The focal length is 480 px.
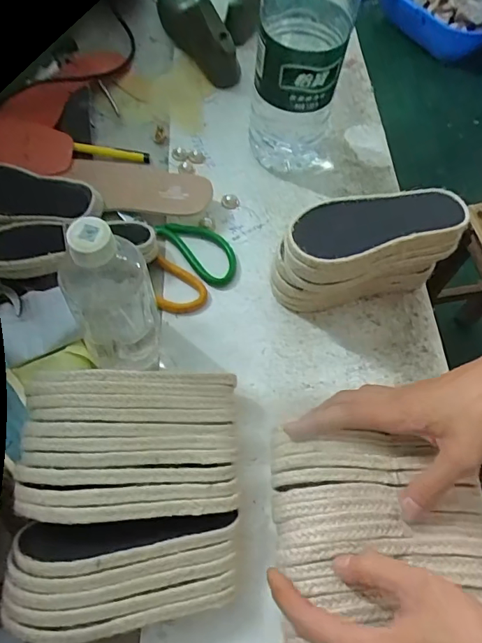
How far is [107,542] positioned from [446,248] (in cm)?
38.0

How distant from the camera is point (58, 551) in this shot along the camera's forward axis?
0.334 meters

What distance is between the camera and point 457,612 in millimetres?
276

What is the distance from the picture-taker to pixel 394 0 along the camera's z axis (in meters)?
1.575

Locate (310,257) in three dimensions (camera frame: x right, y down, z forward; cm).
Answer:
(5.9, -5.5, 41.3)

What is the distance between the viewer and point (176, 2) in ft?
2.286

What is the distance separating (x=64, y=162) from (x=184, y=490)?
40.6cm

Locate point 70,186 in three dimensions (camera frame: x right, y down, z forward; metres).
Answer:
(-0.188, -0.148, 0.533)

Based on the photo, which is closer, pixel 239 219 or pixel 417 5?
pixel 239 219

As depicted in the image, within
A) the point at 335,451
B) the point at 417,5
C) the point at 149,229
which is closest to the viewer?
the point at 335,451

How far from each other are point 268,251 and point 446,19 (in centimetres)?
140.9

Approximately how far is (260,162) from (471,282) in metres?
0.683

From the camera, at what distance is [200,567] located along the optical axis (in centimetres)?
35.8

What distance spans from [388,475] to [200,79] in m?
0.557

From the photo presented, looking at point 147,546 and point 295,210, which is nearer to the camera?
point 147,546

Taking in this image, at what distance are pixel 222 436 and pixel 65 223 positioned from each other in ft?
0.923

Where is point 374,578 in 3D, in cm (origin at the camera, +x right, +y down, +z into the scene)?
(8.6, 16.5, 31.2)

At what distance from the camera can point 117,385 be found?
382 mm

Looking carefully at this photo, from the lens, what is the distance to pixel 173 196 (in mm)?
535

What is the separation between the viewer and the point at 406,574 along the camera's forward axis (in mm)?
302

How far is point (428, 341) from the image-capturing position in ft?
1.629

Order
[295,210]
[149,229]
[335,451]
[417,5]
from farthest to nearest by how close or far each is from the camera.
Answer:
[417,5]
[295,210]
[149,229]
[335,451]
